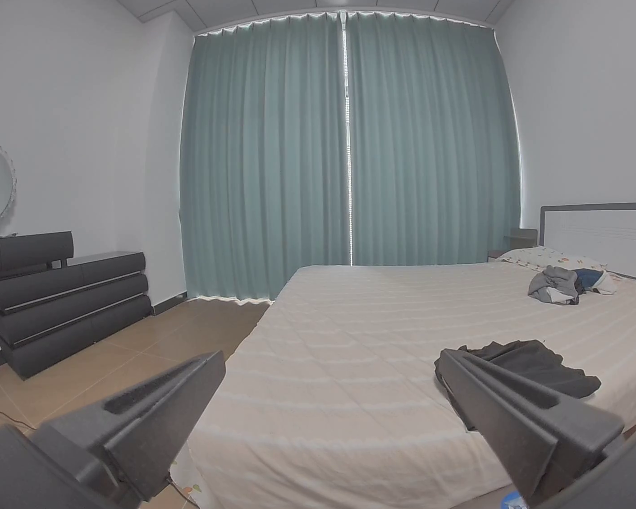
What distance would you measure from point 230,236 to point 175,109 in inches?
54.62

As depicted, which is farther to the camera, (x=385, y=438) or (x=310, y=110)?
(x=310, y=110)

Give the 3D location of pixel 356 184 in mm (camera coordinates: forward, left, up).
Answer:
(1906, -325, 588)

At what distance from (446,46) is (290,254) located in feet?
8.45

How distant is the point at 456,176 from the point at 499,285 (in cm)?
120.0

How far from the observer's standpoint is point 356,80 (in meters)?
1.75

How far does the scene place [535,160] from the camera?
4.812 ft

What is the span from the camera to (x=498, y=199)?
1790 mm

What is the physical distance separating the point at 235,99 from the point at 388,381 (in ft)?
8.07

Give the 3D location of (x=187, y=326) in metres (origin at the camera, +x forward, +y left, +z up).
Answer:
(1.612, 0.986, -0.550)

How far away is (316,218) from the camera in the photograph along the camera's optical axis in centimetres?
199.4

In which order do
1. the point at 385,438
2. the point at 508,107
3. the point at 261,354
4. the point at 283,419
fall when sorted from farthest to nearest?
the point at 508,107, the point at 261,354, the point at 283,419, the point at 385,438

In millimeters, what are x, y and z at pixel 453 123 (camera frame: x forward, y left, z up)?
(1716, -1208, 1169)

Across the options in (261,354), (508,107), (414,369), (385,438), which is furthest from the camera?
(508,107)

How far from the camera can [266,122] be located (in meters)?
1.91

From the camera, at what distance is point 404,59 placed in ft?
5.49

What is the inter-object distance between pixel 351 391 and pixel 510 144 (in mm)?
2526

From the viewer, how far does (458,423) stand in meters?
0.30

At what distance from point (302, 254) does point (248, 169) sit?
90.3 cm

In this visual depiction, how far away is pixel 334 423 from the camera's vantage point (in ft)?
1.13

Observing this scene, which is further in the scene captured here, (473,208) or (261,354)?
(473,208)

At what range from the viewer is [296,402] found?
1.287 feet
